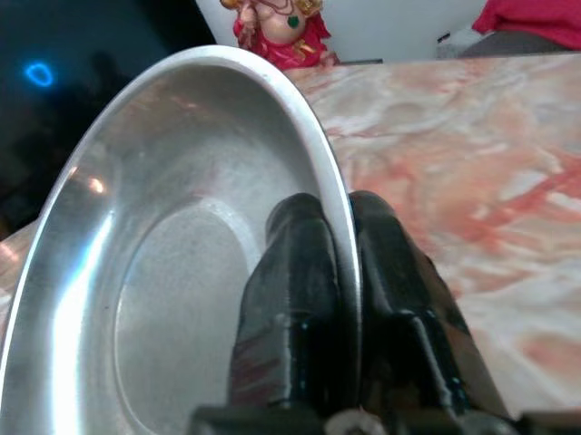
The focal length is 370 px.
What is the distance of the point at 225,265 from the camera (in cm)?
13.5

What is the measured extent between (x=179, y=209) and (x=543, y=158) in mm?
264

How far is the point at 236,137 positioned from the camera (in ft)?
0.444

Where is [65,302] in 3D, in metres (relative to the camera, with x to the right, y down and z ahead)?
(-0.114, 0.044, 0.183)

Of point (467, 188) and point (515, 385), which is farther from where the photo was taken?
point (467, 188)

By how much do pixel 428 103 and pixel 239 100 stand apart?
0.348 metres

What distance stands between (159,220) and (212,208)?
3.8 centimetres

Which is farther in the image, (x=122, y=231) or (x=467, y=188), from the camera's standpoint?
(x=467, y=188)

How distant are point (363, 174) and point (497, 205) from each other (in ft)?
0.433

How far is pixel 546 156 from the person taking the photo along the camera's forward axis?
10.54 inches

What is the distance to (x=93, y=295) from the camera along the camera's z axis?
18.3 cm

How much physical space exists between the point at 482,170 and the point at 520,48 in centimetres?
79.1

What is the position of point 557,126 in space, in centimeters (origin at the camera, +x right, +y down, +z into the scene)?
(21.2, -7.1, 28.5)

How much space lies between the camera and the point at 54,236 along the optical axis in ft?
0.609

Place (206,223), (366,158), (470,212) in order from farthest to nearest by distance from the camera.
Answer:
1. (366,158)
2. (470,212)
3. (206,223)

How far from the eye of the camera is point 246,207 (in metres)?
0.135

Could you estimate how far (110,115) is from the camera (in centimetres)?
16.7

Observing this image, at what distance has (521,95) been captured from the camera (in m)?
0.339

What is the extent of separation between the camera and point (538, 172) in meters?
0.260

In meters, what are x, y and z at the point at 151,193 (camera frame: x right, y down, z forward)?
(-0.067, -0.010, 0.174)

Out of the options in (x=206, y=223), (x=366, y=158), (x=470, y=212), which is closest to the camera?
(x=206, y=223)

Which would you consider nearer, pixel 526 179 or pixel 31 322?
pixel 31 322

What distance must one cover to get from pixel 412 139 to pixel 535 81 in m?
0.125
